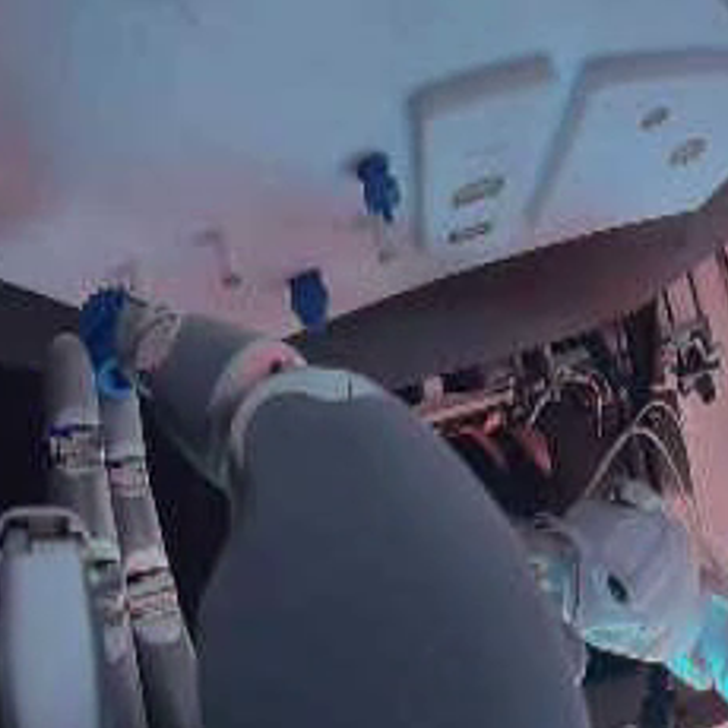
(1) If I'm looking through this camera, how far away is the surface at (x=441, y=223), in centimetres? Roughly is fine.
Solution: About 22 centimetres from the camera.
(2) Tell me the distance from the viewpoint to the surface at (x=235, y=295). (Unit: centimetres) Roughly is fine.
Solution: Maybe 23 centimetres.
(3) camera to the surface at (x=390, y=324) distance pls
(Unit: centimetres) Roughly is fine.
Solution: The depth is 38 centimetres.
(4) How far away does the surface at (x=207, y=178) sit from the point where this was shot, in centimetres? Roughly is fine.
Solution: About 14 centimetres.
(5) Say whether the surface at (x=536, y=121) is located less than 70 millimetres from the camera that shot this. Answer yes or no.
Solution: No.
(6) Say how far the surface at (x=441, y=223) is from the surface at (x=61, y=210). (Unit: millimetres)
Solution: Best guess: 169 millimetres.
